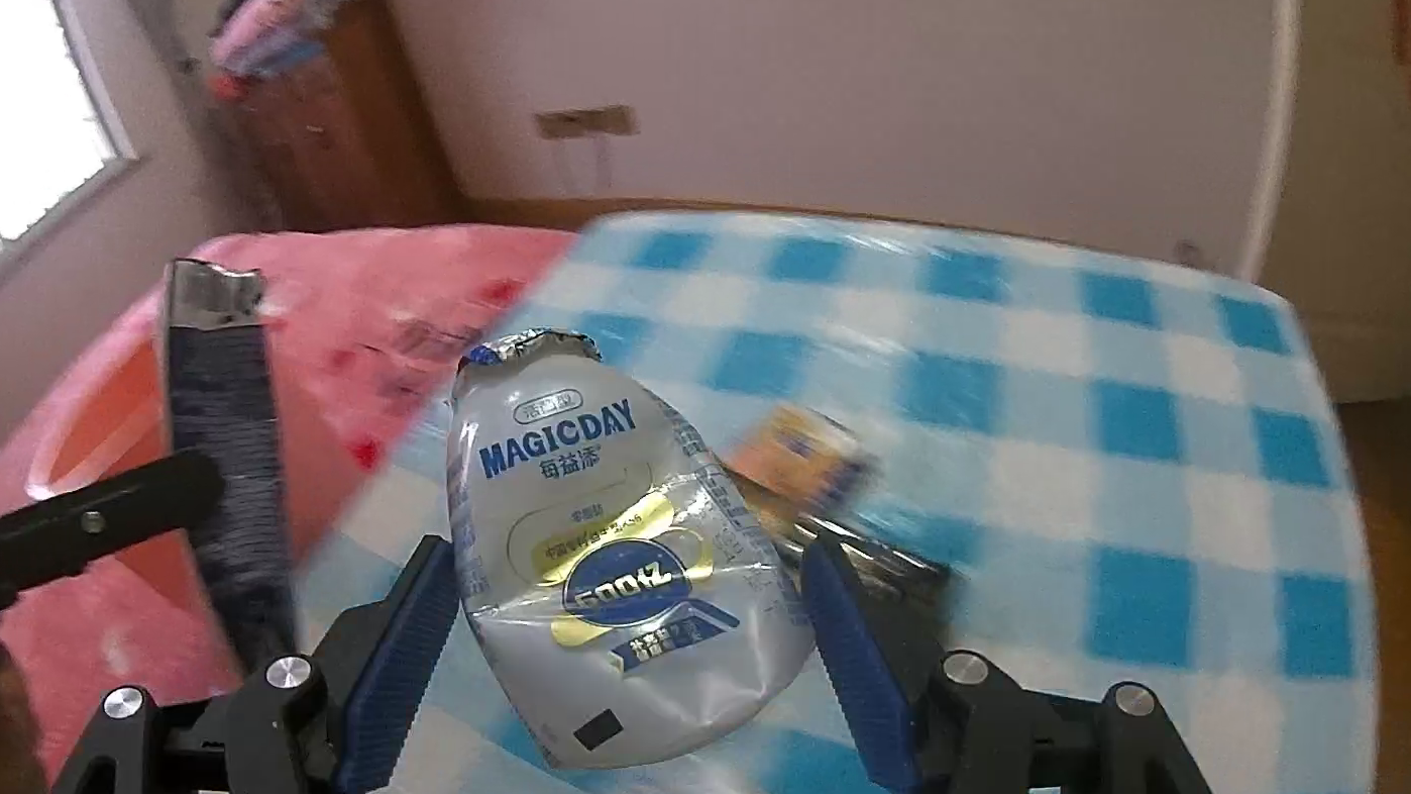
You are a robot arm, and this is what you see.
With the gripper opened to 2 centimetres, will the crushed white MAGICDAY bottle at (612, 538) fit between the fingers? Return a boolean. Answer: false
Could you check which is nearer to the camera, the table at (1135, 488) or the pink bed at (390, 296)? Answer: The table is nearer.
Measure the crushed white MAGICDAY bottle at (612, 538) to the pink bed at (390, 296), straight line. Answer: About 77.9 centimetres, straight-line.
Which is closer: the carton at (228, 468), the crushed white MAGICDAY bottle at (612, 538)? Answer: That would be the crushed white MAGICDAY bottle.
